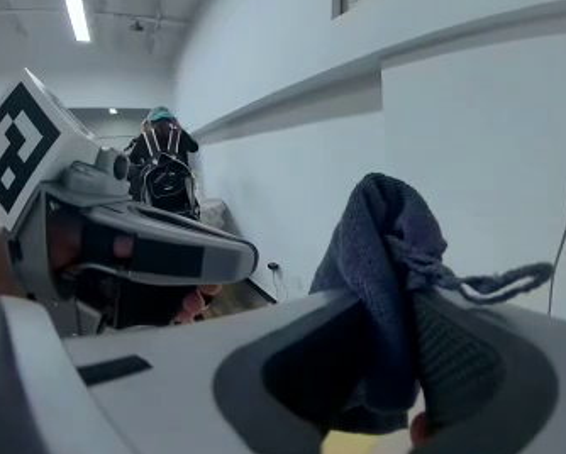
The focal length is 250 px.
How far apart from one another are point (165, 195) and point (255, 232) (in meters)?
0.73

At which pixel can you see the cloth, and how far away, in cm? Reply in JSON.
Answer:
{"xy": [387, 238], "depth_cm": 10.1}

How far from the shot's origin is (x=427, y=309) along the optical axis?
0.08 m

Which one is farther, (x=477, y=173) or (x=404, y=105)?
(x=404, y=105)

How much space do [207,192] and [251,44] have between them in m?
2.20

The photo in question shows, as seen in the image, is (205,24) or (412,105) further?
(205,24)

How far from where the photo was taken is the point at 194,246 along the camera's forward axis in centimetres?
16.1

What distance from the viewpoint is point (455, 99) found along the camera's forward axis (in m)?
0.48

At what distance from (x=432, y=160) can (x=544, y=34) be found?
0.43m

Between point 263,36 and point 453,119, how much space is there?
1.24m

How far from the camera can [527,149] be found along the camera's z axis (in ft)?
1.20

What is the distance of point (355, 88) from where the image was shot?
3.016 feet

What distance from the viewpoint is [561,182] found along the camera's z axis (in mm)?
317

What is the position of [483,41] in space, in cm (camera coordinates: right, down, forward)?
(44.4, -43.3, 36.4)

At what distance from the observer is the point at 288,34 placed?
1.02m

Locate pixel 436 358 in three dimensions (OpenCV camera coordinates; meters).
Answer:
(0.050, 0.051, 0.081)

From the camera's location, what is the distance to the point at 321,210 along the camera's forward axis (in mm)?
1320

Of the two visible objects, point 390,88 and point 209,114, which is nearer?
point 390,88
